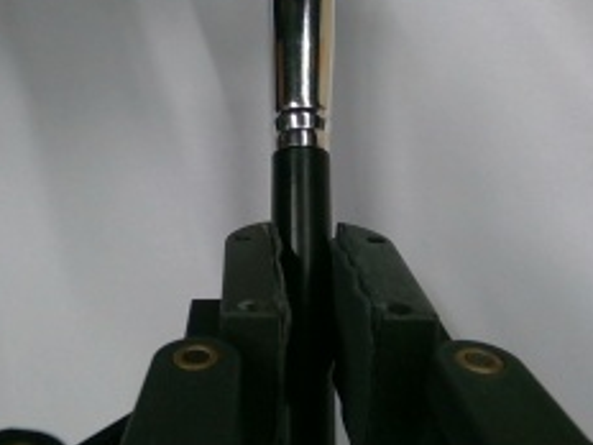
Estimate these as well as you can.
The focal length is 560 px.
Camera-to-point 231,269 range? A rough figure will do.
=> 0.08 metres
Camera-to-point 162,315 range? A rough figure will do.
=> 0.14 metres
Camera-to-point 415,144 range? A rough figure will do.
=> 0.16 metres
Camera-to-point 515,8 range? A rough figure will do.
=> 0.18 metres
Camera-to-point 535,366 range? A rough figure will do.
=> 0.14 metres
